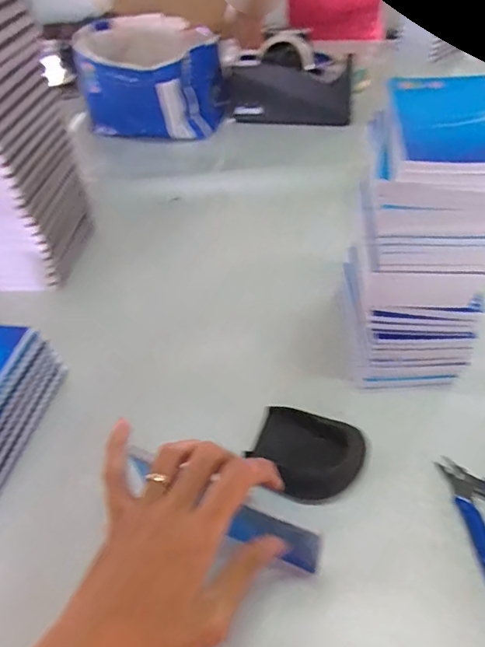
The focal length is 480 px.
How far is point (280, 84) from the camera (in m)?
0.723
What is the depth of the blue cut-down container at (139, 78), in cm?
77.3
